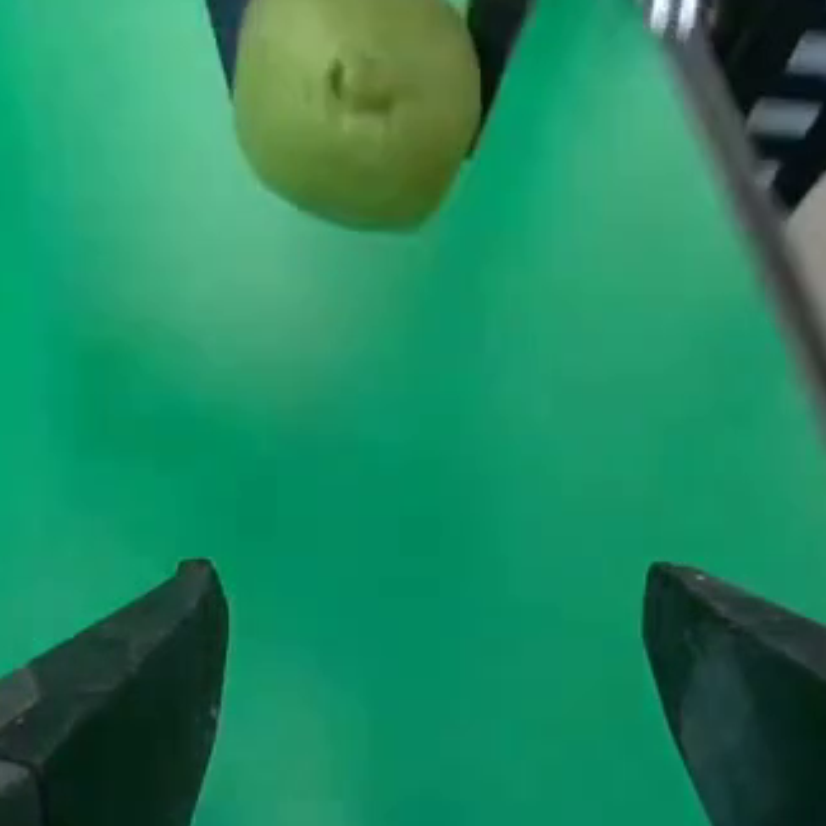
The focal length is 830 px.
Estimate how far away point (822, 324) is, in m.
0.27
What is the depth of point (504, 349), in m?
0.24
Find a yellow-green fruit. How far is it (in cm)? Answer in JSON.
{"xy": [354, 64], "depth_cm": 12.0}
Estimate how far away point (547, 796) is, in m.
0.17
